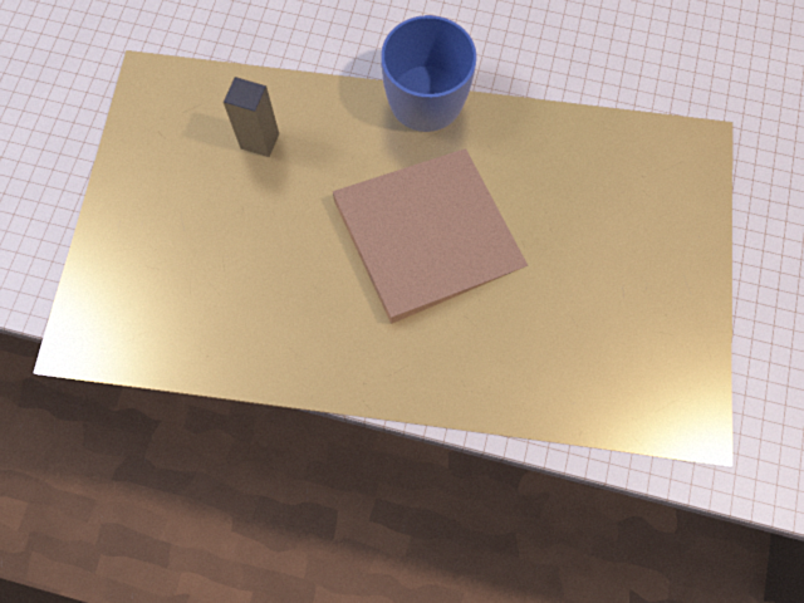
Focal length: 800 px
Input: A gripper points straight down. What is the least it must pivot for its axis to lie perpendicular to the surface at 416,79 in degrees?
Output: 0
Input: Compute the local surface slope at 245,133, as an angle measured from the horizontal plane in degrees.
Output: 90
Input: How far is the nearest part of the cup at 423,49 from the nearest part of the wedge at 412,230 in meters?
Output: 0.030
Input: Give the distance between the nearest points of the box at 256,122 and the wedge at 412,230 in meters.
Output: 0.083
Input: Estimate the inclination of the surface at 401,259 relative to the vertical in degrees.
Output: 81
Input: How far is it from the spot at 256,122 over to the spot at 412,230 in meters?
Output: 0.180
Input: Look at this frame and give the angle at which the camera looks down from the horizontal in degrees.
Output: 72
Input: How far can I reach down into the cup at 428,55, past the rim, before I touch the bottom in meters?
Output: 0.071
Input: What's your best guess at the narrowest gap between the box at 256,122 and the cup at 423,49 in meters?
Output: 0.112
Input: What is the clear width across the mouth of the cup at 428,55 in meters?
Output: 0.086
